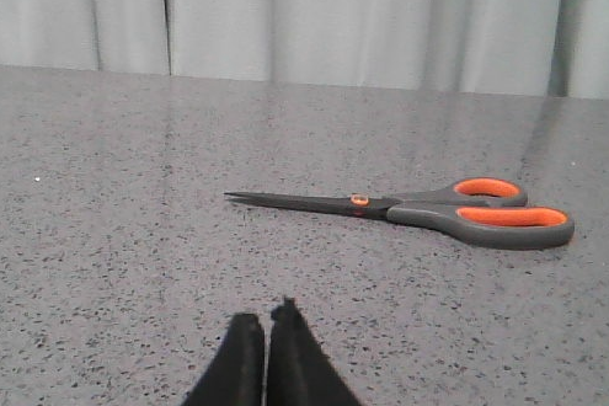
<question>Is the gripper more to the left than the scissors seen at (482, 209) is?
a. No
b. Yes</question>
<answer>b</answer>
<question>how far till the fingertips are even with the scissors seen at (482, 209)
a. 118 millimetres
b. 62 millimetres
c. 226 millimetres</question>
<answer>c</answer>
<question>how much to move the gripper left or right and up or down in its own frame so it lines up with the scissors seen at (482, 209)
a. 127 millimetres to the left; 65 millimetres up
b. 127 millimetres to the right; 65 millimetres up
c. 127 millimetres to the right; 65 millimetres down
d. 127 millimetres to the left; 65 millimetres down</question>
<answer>c</answer>
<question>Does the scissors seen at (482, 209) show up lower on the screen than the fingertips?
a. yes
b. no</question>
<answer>b</answer>
